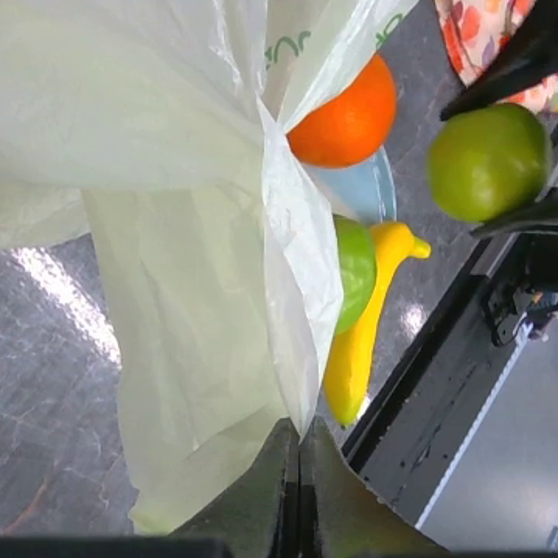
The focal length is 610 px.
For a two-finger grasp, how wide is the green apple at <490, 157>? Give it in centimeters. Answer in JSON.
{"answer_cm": 7.1}
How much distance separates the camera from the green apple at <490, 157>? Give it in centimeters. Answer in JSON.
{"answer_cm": 34.3}
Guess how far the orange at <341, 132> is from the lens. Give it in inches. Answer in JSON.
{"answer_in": 13.4}
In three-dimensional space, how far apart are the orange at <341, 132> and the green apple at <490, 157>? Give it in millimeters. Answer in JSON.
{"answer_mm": 85}
